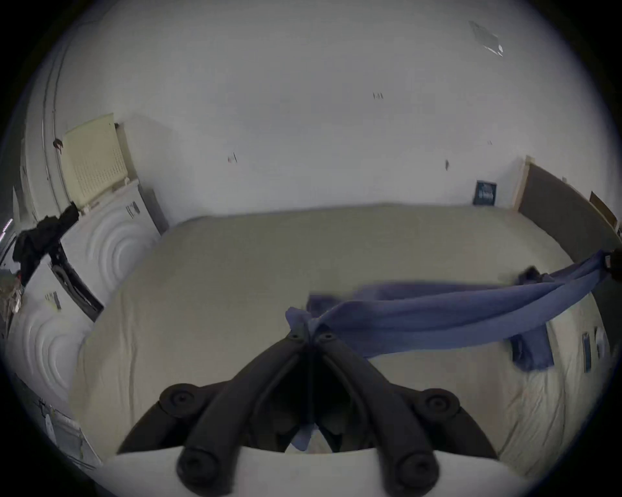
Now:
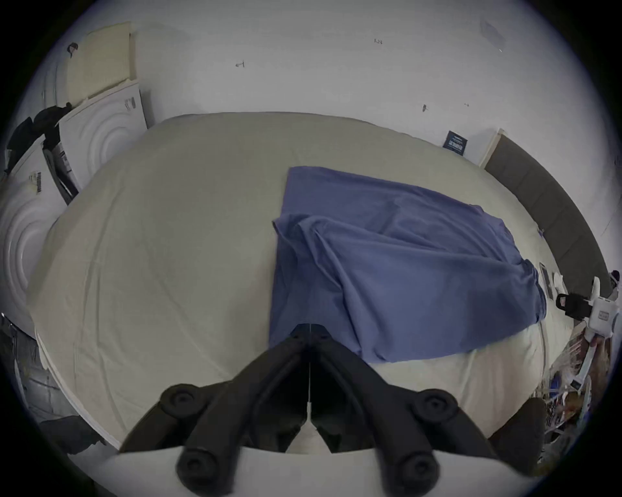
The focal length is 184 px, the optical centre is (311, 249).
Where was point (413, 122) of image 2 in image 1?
[437, 185]
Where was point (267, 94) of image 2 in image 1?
[269, 191]
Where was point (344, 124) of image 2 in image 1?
[360, 223]
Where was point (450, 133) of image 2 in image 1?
[478, 183]
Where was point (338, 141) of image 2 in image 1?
[353, 283]
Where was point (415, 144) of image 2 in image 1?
[446, 227]
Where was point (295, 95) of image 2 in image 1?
[300, 187]
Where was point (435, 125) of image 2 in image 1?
[461, 179]
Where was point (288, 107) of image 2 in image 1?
[295, 202]
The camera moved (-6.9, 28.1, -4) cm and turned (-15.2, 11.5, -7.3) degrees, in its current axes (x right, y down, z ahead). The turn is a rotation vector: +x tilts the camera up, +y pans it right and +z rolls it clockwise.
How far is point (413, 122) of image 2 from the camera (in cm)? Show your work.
In image 1: (437, 185)
Lens distortion: too large to triangulate
Depth ≈ 74.7 cm
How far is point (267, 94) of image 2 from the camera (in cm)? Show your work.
In image 1: (269, 191)
Lens distortion: too large to triangulate
Depth ≈ 68.9 cm
